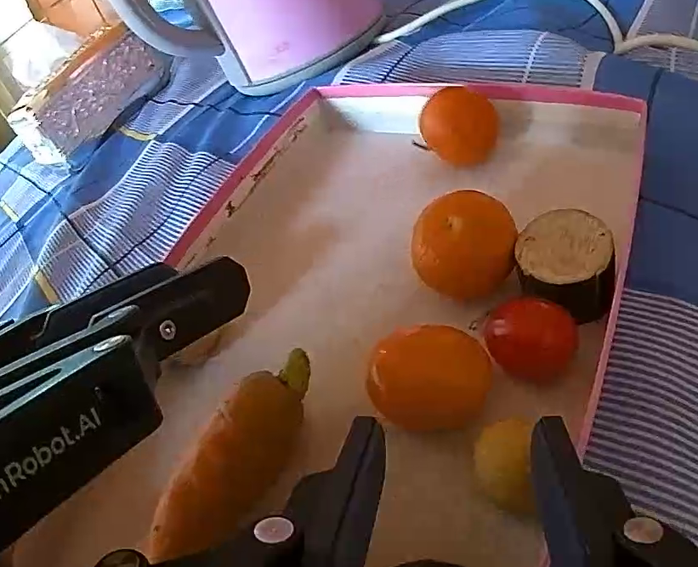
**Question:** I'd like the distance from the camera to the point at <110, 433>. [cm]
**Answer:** 9 centimetres.

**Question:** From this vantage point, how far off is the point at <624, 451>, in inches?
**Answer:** 5 inches.

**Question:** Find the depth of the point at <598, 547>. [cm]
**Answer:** 7 centimetres.

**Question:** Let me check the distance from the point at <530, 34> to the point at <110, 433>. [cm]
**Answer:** 30 centimetres.

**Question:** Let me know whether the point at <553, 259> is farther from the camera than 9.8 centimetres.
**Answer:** Yes.

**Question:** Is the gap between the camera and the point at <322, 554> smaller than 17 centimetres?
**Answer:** Yes.

